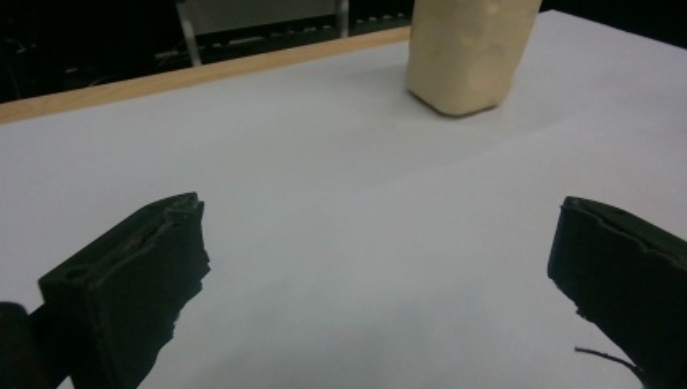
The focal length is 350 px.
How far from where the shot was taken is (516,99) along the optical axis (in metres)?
0.36

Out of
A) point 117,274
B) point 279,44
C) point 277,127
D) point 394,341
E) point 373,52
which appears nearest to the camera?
point 117,274

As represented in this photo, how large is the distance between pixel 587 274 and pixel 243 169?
0.24 m

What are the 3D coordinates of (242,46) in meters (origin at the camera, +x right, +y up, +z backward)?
(-0.580, 0.854, -2.007)

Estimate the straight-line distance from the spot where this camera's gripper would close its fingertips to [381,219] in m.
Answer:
0.12

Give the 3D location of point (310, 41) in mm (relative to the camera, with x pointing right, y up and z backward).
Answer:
(-200, 928, -2114)

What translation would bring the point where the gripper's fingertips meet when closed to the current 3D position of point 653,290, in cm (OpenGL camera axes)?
(4.8, -1.0, 4.8)

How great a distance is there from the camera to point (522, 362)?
16.9 centimetres

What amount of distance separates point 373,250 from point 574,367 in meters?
0.12

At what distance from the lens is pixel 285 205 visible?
0.24 meters

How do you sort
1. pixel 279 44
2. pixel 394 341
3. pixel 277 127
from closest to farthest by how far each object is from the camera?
pixel 394 341
pixel 277 127
pixel 279 44

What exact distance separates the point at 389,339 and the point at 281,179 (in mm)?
141

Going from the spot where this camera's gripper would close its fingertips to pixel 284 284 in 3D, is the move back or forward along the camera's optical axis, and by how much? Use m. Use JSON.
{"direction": "forward", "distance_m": 0.085}

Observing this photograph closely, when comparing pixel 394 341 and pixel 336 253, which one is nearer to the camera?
pixel 394 341

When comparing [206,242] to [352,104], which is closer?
[206,242]

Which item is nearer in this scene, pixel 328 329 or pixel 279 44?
pixel 328 329

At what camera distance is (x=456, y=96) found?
12.24 inches

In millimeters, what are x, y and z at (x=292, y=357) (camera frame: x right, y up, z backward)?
(-25, -78, -169)

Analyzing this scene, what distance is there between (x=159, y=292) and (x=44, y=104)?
17.22 inches

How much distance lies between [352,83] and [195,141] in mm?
176

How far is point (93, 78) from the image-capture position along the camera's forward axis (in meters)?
1.58

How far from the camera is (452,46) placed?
28.6cm

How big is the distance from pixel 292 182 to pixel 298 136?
60 mm

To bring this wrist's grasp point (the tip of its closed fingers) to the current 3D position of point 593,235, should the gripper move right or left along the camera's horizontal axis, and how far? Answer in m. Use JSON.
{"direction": "right", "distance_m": 0.046}

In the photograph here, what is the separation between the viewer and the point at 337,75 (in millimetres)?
397

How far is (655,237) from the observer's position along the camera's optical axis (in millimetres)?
68

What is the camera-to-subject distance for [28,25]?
1.28 meters
